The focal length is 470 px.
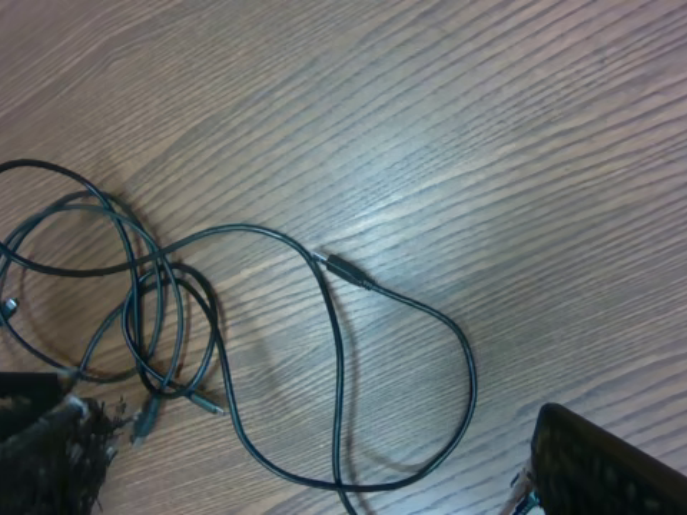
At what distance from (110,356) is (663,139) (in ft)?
1.410

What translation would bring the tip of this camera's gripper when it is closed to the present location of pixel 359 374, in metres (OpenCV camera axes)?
(0.015, 0.050, 0.241)

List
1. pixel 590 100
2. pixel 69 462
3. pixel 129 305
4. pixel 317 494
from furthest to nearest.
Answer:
1. pixel 129 305
2. pixel 317 494
3. pixel 590 100
4. pixel 69 462

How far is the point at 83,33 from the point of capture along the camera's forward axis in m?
0.374

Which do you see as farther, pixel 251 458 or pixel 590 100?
pixel 251 458

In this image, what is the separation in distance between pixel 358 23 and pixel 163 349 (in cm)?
28.8

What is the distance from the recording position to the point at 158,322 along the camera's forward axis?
1.183 feet

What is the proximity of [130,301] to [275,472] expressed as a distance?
17.5 centimetres

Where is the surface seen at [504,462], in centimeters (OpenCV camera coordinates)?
(11.0, 14.0, 31.9)

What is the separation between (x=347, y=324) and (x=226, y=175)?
0.145 m

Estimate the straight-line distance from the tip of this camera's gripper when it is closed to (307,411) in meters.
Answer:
0.261

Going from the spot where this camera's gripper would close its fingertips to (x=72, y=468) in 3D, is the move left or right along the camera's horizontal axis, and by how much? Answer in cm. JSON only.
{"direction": "left", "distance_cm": 4.3}

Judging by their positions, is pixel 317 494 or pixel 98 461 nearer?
pixel 98 461

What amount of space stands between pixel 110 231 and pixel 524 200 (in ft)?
1.038

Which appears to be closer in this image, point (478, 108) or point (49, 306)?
point (478, 108)

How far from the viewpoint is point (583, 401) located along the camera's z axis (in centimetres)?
31.0

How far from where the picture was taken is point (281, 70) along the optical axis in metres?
0.345

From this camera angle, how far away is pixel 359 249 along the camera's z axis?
0.335m

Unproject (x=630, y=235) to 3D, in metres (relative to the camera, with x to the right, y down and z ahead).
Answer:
(0.185, -0.014, 0.304)

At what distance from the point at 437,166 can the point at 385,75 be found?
76 millimetres

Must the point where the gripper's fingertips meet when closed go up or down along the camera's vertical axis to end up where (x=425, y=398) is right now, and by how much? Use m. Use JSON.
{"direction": "down", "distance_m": 0.064}

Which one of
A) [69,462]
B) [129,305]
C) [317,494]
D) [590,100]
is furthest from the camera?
[129,305]

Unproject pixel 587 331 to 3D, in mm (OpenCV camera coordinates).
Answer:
(160, 48, 309)

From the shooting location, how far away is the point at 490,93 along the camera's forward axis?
0.318 meters

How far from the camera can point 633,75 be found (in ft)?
0.994

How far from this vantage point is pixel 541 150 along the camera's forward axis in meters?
0.313

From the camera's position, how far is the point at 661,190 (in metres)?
0.301
